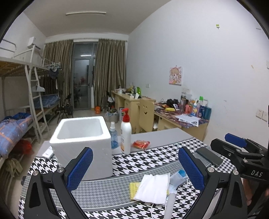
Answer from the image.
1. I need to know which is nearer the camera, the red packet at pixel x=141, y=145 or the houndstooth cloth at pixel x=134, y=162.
houndstooth cloth
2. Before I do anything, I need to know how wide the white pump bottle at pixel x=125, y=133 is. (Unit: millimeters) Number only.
44
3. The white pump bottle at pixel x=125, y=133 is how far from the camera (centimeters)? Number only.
40.0
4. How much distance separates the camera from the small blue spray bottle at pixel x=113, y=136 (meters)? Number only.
0.452
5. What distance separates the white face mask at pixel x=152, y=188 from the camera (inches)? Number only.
9.4
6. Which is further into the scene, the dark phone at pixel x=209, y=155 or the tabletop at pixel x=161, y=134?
tabletop
